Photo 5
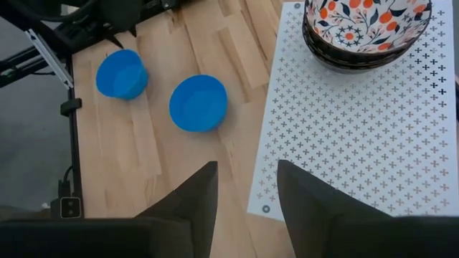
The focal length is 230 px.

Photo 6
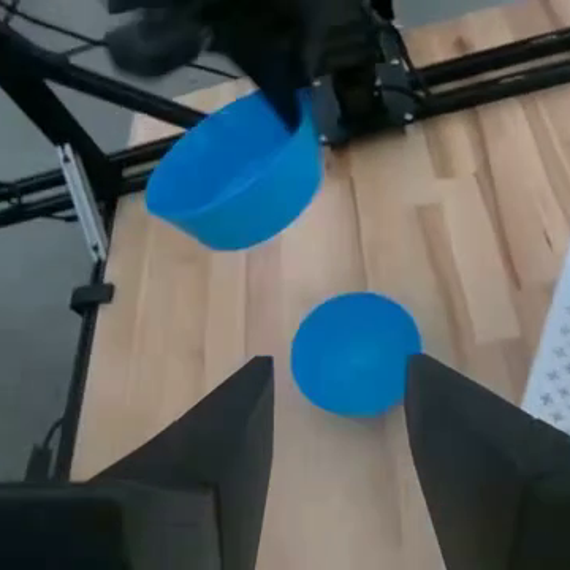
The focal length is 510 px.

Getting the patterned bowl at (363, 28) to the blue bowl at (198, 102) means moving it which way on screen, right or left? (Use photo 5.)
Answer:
left
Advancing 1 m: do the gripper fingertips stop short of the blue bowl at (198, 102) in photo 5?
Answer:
no
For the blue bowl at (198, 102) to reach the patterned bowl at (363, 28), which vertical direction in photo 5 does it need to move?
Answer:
up
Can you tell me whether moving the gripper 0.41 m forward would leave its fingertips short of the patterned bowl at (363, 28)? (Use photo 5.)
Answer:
no
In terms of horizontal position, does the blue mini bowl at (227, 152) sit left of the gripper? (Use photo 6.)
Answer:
yes
